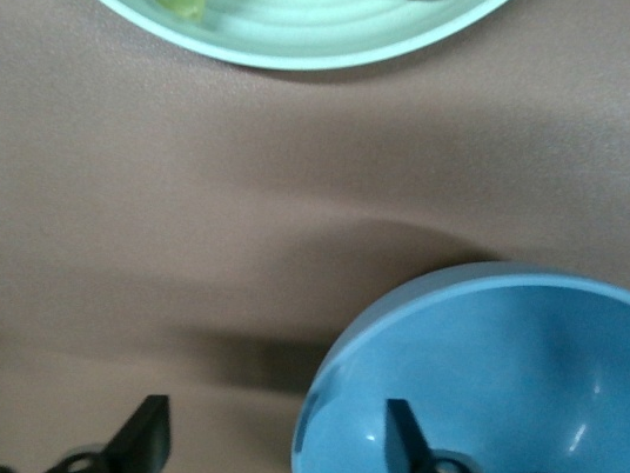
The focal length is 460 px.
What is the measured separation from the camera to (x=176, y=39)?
0.443ft

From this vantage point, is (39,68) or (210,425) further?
(210,425)

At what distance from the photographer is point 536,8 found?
6.11 inches

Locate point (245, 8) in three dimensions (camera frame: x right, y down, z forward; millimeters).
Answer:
(-23, -74, 150)

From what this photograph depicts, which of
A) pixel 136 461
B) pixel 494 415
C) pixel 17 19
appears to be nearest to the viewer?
pixel 136 461

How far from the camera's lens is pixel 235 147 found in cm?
17.2

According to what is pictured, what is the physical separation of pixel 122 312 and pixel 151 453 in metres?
0.075

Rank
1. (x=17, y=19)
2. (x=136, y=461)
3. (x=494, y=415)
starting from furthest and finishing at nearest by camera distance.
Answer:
(x=494, y=415), (x=17, y=19), (x=136, y=461)

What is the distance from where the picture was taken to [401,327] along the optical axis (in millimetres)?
183

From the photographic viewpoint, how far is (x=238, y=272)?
186mm

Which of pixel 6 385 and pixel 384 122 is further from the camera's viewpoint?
pixel 6 385

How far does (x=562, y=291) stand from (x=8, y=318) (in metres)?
0.228

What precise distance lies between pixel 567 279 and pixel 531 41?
0.279 feet

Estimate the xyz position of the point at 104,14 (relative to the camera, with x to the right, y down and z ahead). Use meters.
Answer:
(-0.074, -0.077, 0.160)

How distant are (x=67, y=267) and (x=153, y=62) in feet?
0.300

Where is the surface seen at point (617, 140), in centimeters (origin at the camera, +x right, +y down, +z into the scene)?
(10.9, -3.4, 16.6)

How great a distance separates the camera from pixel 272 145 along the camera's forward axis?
171 mm

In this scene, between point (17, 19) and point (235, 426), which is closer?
point (17, 19)

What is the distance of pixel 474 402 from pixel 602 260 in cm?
7.8

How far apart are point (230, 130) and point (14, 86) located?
82 mm

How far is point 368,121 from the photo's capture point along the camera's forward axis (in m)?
0.167

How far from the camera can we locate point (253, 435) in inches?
8.26

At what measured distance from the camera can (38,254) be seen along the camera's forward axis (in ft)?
0.613
